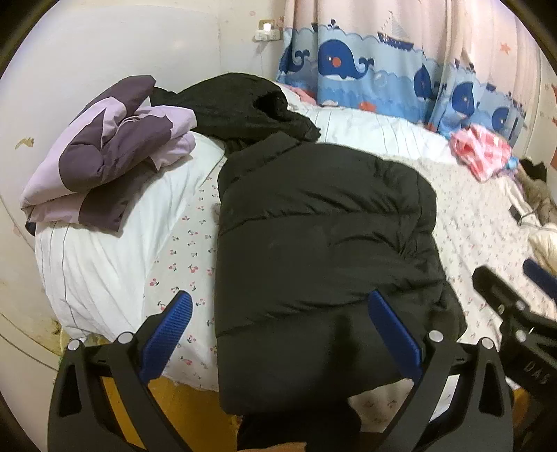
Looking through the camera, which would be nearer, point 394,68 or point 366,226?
point 366,226

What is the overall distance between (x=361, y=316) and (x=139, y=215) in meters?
0.351

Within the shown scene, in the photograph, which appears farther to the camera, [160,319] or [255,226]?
[255,226]

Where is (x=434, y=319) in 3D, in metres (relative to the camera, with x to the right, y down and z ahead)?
(0.120, 0.068, 0.123)

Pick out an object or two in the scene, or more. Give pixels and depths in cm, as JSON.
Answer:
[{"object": "folded purple quilt", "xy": [104, 160], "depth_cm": 19.8}, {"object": "cherry-print bed sheet", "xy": [188, 240], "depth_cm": 34.7}, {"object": "black puffer jacket", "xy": [320, 250], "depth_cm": 17.4}]

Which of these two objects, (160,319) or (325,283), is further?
(325,283)

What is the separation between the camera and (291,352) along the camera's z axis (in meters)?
0.126

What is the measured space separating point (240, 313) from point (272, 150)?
229 mm

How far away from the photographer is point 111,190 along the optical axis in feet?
0.790

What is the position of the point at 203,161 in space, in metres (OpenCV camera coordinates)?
(-0.189, -0.176, 0.489)

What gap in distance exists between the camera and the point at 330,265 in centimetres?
16.2

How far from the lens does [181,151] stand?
392 mm

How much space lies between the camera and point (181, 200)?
40.2cm

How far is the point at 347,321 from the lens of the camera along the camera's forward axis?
5.10 inches

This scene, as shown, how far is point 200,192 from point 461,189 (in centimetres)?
79.6

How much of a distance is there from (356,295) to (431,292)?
0.082 meters

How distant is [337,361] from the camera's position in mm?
116

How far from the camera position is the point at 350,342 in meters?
0.121
